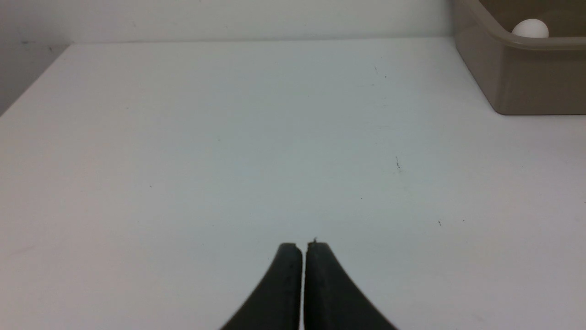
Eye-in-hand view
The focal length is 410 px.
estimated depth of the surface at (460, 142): 0.384 m
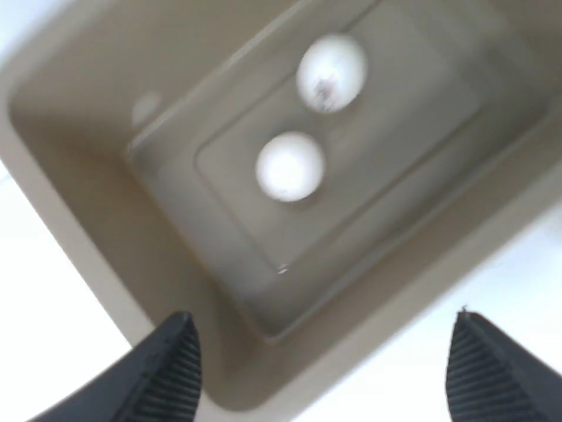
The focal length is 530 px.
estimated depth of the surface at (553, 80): 0.320 m
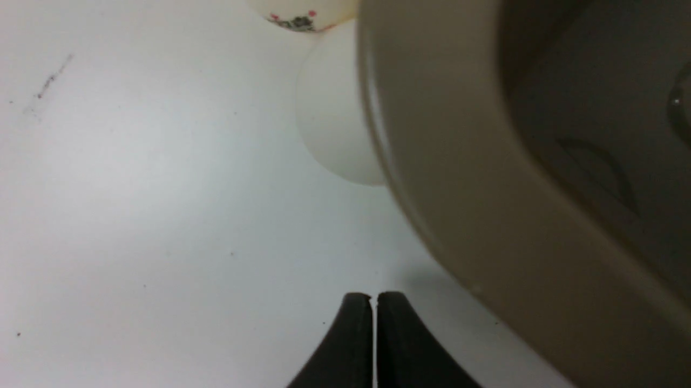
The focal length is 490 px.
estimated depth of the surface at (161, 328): 0.142 m
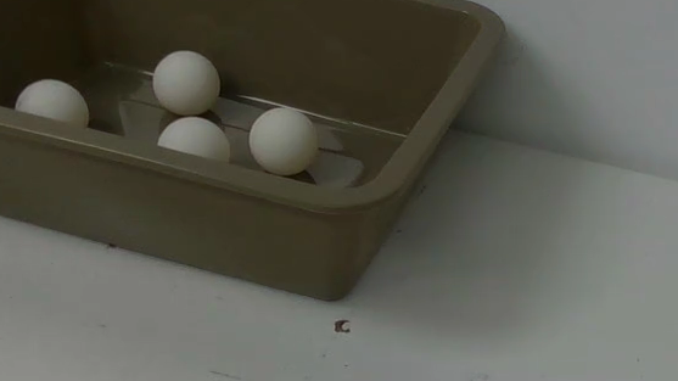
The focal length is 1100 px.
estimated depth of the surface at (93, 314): 0.580 m
